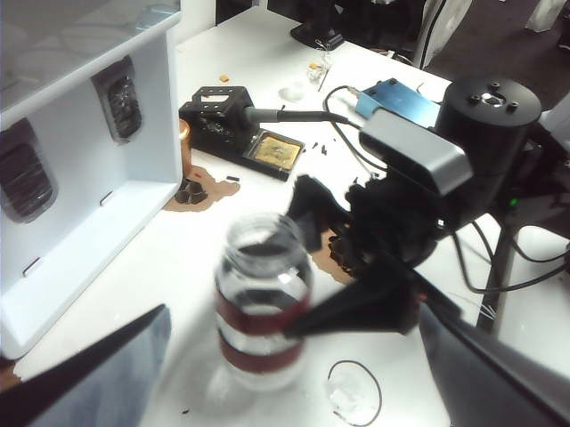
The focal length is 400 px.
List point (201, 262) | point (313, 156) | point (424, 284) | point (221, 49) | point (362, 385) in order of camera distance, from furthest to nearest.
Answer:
point (221, 49)
point (313, 156)
point (201, 262)
point (362, 385)
point (424, 284)

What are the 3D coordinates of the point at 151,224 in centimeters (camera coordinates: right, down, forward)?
(-15.9, 1.1, 45.7)

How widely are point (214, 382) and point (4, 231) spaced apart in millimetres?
217

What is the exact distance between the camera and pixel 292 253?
0.780 feet

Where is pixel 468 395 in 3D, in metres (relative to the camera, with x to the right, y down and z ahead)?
(0.035, 0.036, 0.082)

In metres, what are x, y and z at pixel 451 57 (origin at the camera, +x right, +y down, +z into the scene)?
(0.929, -0.924, 2.380)

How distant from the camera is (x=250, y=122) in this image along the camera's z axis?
1.678 ft

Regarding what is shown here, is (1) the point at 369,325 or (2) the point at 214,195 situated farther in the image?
(2) the point at 214,195

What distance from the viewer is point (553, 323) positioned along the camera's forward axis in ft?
1.466

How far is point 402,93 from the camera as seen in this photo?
62.4 centimetres

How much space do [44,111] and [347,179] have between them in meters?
0.362

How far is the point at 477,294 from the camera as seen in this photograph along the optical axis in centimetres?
46.1

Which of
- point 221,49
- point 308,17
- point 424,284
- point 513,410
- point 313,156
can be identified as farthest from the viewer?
point 308,17

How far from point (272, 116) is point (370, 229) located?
0.885 ft

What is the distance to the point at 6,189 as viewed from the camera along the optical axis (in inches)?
10.31

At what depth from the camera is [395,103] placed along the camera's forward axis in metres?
0.603

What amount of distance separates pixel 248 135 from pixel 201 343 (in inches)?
10.77

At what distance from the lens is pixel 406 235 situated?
26.8 cm

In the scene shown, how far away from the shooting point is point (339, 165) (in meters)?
0.567

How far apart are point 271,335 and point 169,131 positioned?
0.261 m

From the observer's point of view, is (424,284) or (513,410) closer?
(513,410)

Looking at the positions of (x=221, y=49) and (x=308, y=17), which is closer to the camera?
(x=221, y=49)

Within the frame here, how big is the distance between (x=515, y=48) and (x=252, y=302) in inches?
118.42
